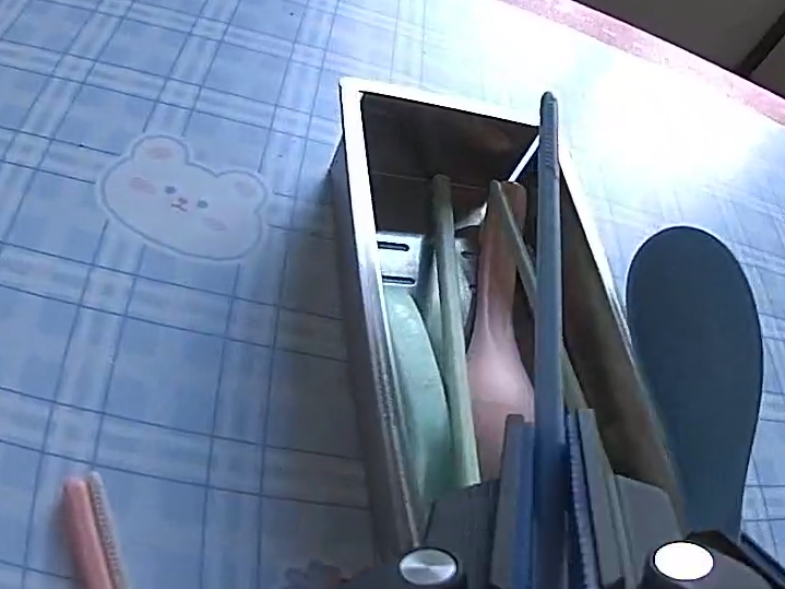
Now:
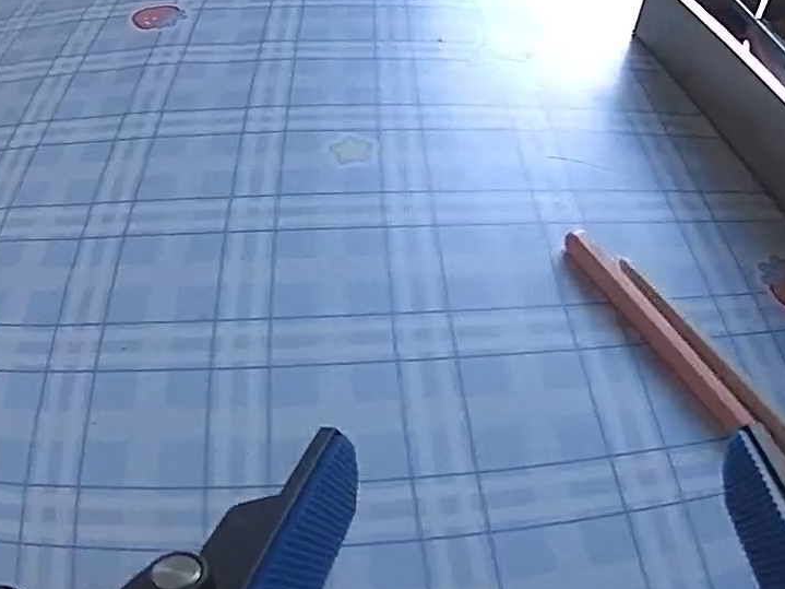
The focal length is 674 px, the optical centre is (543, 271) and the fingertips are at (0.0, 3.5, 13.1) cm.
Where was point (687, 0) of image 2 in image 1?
[357, 161]
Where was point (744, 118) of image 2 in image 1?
[358, 358]
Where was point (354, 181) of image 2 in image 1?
out of view
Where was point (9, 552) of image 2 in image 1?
out of view
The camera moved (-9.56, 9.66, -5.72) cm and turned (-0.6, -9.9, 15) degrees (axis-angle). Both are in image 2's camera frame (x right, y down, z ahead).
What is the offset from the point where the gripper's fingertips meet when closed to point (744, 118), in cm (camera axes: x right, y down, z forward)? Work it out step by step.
Same point in image 1: (358, 358)
Lens distortion: small
With the camera's turn undone = (358, 358) rotated by (0.6, 9.9, -15) degrees = (504, 377)
Shift in y = 377 - 118 = 259 px
Pixels from centre = 377 - 271 = 106 px
Depth = (focal length * move down - pixels from centre * move ahead) / shift = (674 * 9.66 - 106 * (-5.72)) / 259 = (6510.84 - (-606.32)) / 259 = 7117.16 / 259 = 27.5 cm
Right of the camera ≈ 8.6 cm
Down from the camera ≈ -6.6 cm
From the fingertips = (right, down, depth) - fingertips = (8.6, -6.6, 27.5) - (0.0, 3.5, 13.1) = (8.6, -10.1, 14.4) cm
Is that point where the fingertips would close? no
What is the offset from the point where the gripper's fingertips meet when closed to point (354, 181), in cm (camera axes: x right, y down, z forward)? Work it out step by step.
Same point in image 1: out of view, so can't triangulate
Depth by eye ≈ 22.0 cm
Right of the camera ≈ -6.4 cm
Down from the camera ≈ -3.0 cm
From the fingertips = (right, down, depth) - fingertips = (-6.4, -3.0, 22.0) - (0.0, 3.5, 13.1) = (-6.4, -6.5, 8.9) cm
Is that point where the fingertips would close? no
